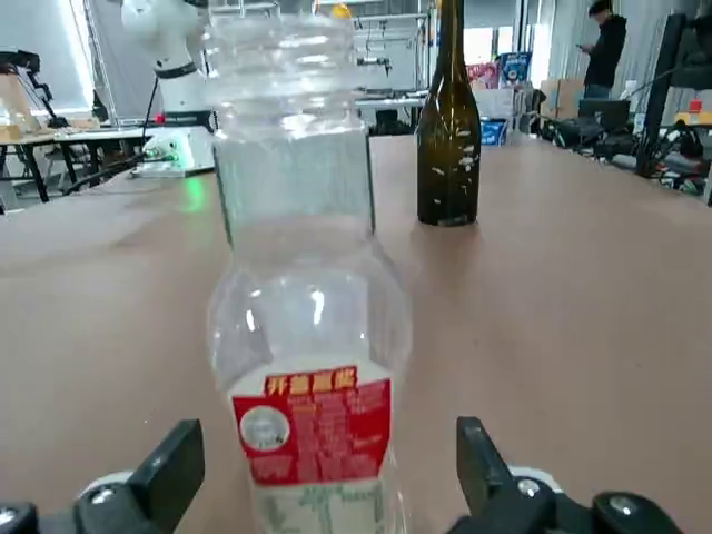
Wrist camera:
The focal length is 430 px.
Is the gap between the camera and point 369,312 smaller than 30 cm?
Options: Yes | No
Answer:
Yes
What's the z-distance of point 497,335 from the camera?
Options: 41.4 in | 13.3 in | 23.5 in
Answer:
13.3 in
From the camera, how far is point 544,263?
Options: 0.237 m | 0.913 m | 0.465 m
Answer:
0.465 m
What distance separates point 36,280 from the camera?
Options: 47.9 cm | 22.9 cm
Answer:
47.9 cm
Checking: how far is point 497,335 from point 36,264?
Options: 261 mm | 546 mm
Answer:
546 mm
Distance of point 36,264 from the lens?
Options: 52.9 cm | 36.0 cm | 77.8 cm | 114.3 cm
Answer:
52.9 cm
